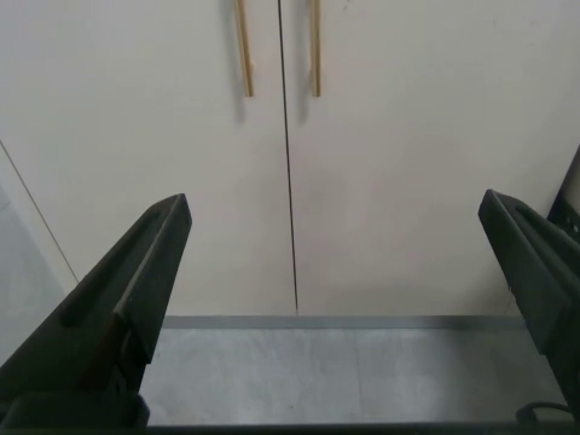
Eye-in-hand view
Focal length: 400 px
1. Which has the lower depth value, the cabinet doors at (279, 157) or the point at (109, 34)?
point at (109, 34)
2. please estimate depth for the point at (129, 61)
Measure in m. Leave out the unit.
0.482
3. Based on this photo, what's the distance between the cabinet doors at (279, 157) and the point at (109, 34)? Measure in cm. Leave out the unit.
25.1
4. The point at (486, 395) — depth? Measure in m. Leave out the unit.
0.719
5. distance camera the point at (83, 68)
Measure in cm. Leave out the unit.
49.1
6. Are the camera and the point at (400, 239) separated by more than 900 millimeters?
No.
